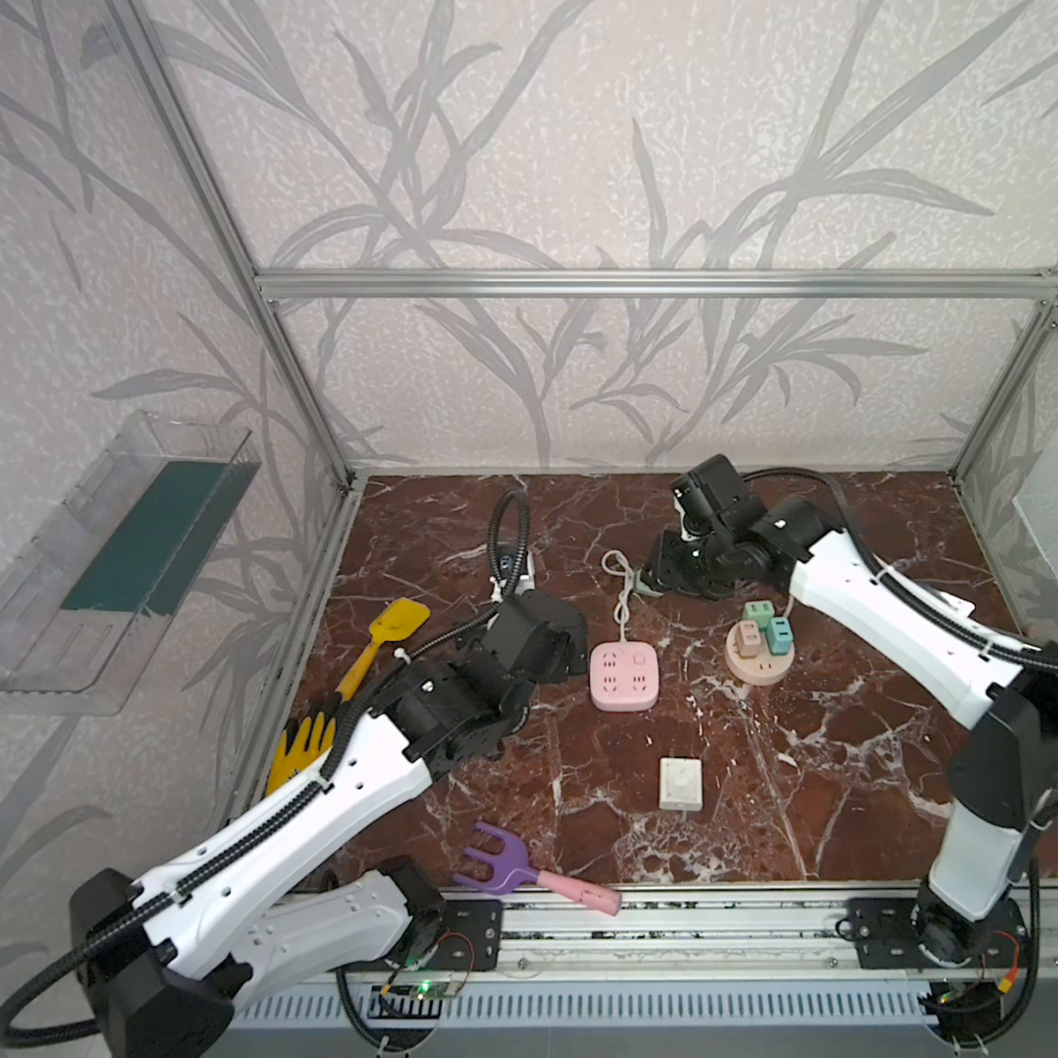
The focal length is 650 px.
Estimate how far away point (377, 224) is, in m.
0.914
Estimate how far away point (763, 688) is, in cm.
95.5
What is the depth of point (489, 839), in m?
0.823
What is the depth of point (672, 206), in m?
0.908
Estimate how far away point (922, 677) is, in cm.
51.4
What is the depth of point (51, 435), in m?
0.645
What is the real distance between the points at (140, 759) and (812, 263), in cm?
110.6
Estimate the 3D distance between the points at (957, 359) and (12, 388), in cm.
125.1
